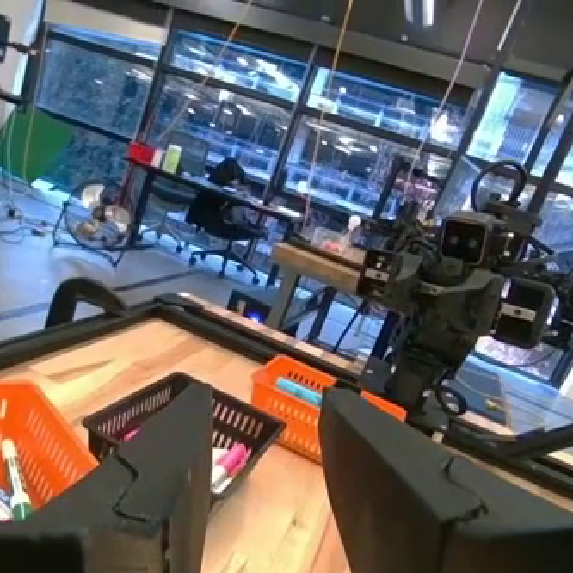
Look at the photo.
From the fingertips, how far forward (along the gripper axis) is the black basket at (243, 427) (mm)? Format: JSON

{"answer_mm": 333}

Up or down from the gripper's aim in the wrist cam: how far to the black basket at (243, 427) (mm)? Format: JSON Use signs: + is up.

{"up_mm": -206}

